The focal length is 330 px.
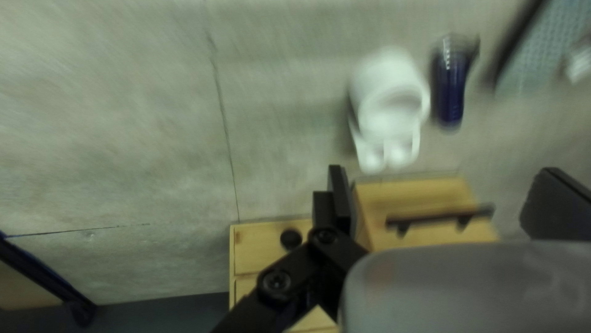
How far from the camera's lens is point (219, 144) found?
356mm

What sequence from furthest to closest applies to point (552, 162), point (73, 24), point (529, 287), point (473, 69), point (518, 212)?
1. point (518, 212)
2. point (552, 162)
3. point (473, 69)
4. point (73, 24)
5. point (529, 287)

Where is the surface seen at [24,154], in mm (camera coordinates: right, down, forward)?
(-272, -13, 330)

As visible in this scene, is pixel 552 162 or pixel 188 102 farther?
pixel 552 162

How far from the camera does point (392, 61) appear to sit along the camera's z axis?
0.288m

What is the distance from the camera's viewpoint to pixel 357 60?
0.298m

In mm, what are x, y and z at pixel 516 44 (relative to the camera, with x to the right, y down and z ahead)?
(199, -110, 296)

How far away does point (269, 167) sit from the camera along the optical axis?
399 millimetres

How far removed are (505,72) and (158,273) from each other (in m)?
0.596

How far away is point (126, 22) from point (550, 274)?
0.926 feet

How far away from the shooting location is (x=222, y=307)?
0.706 meters

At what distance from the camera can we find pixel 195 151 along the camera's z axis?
0.360m

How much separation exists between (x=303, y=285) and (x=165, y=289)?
0.648 metres

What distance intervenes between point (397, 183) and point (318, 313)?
193 mm

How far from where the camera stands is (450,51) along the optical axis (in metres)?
0.305

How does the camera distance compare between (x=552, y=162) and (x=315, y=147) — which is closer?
(x=315, y=147)

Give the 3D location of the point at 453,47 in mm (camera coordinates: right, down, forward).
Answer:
(146, -110, 304)

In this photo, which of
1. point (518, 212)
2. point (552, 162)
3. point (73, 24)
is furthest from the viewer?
point (518, 212)

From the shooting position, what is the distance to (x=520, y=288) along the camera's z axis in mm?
69

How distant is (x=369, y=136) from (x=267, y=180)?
151mm

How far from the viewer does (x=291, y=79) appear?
30.5 centimetres

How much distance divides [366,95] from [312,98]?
2.43 inches

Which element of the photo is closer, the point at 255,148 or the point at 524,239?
the point at 255,148
